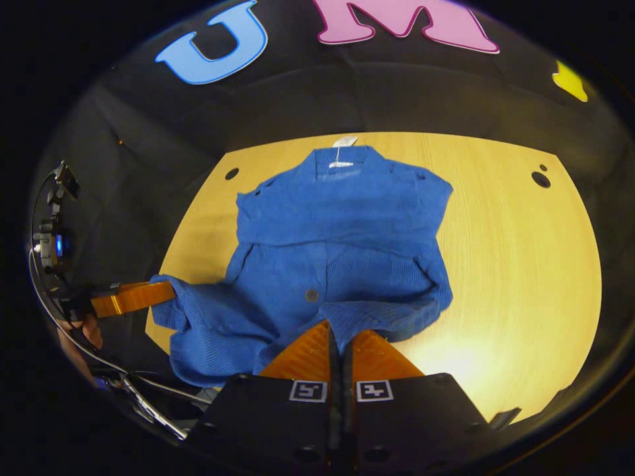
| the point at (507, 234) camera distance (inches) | 10.6 |
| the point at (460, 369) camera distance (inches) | 7.7 |
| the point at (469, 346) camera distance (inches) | 8.3 |
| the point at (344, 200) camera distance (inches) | 15.8 |
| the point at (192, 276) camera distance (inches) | 18.3 |
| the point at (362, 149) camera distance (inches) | 18.2 |
